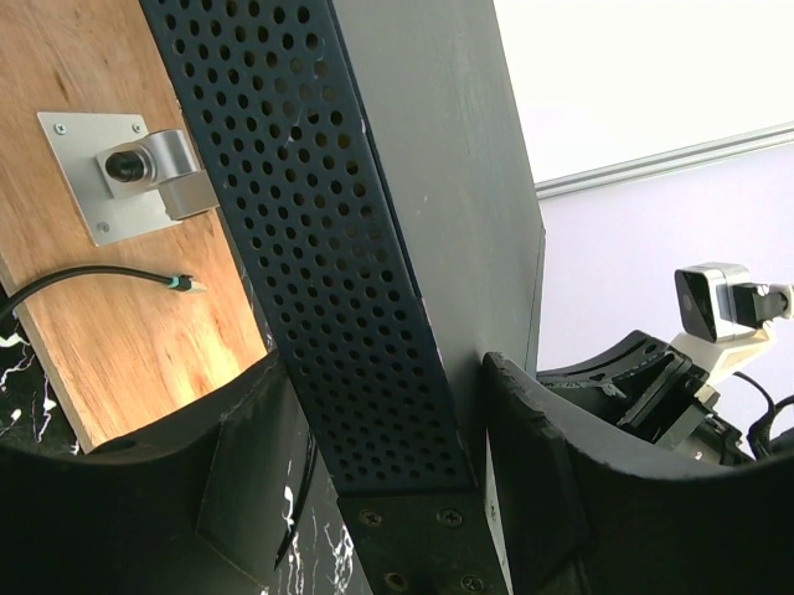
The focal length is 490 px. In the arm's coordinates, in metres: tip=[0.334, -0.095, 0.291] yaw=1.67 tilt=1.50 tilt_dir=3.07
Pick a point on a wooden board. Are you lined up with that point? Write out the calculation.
Wooden board: pixel (128, 347)
Spot straight below the gripper: (392, 364)
Error right in the image ≈ 0.110 m (measured parallel to the ground, though from here the point appears left of the landing spot)
Error up in the image ≈ 0.097 m
Image right, in the arm's axes = (cos(yaw), sin(yaw)) = (cos(1.67), sin(1.67)) = (-0.099, 0.995)
Image up, in the arm's axes = (-sin(yaw), cos(yaw)) = (-0.995, -0.099)
Move = error right × image right + error up × image up = 0.110 × (-0.099, 0.995) + 0.097 × (-0.995, -0.099) = (-0.107, 0.100) m
Goal = tip + move = (0.334, -0.095) + (-0.107, 0.100) = (0.227, 0.005) m
Distance to move = √((-0.107)² + 0.100²) = 0.146 m
Lined up (within 0.02 m)? 0.146 ≥ 0.02, so no
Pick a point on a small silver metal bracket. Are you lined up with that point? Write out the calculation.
Small silver metal bracket: pixel (137, 182)
Spot straight below the gripper: (392, 364)
Error right in the image ≈ 0.051 m (measured parallel to the ground, though from here the point appears left of the landing spot)
Error up in the image ≈ 0.206 m
Image right, in the arm's axes = (cos(yaw), sin(yaw)) = (cos(1.67), sin(1.67)) = (-0.099, 0.995)
Image up, in the arm's axes = (-sin(yaw), cos(yaw)) = (-0.995, -0.099)
Move = error right × image right + error up × image up = 0.051 × (-0.099, 0.995) + 0.206 × (-0.995, -0.099) = (-0.210, 0.030) m
Goal = tip + move = (0.334, -0.095) + (-0.210, 0.030) = (0.124, -0.065) m
Distance to move = √((-0.210)² + 0.030²) = 0.212 m
Lined up (within 0.02 m)? 0.212 ≥ 0.02, so no
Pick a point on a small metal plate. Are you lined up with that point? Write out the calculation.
Small metal plate: pixel (78, 136)
Spot straight below the gripper: (392, 364)
Error right in the image ≈ 0.014 m (measured parallel to the ground, though from here the point appears left of the landing spot)
Error up in the image ≈ 0.232 m
Image right, in the arm's axes = (cos(yaw), sin(yaw)) = (cos(1.67), sin(1.67)) = (-0.099, 0.995)
Image up, in the arm's axes = (-sin(yaw), cos(yaw)) = (-0.995, -0.099)
Move = error right × image right + error up × image up = 0.014 × (-0.099, 0.995) + 0.232 × (-0.995, -0.099) = (-0.232, -0.009) m
Goal = tip + move = (0.334, -0.095) + (-0.232, -0.009) = (0.102, -0.104) m
Distance to move = √((-0.232)² + (-0.009)²) = 0.232 m
Lined up (within 0.02 m)? 0.232 ≥ 0.02, so no
